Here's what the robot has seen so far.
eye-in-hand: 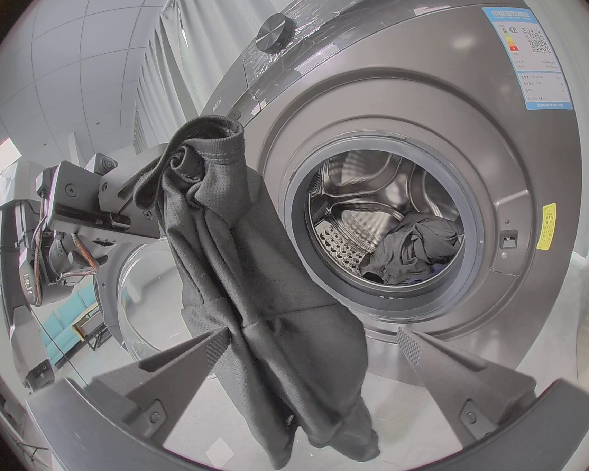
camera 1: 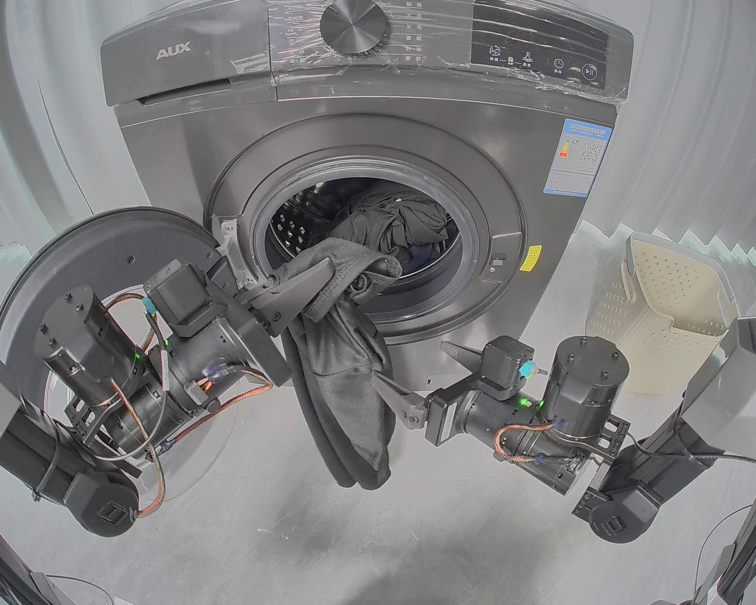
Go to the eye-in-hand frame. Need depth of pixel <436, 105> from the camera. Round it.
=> Around 0.12 metres.
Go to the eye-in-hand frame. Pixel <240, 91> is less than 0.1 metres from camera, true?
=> no
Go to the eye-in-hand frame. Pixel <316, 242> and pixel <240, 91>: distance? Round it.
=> Around 0.33 metres.
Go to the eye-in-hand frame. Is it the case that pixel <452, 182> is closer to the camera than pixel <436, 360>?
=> no
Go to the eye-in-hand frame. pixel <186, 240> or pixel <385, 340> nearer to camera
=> It looks like pixel <186, 240> is nearer.
